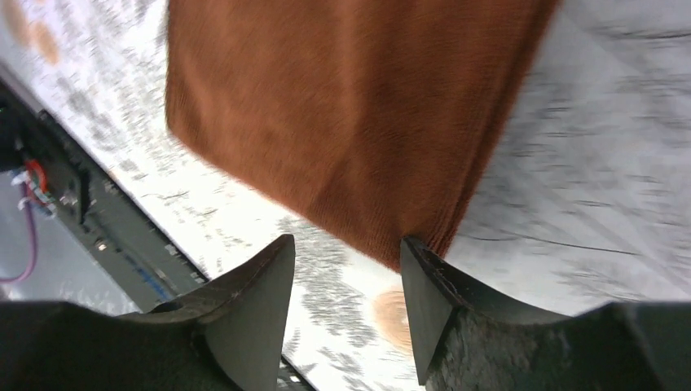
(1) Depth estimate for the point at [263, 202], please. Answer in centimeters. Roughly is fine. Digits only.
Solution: 20
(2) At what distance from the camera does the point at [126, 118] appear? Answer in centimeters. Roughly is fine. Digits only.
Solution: 24
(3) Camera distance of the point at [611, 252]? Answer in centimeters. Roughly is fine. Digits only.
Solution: 12
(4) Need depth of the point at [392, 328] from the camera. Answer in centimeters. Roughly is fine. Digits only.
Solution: 18
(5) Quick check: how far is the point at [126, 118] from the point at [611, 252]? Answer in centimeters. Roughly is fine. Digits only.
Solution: 28
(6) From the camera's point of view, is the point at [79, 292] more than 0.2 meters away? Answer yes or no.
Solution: yes
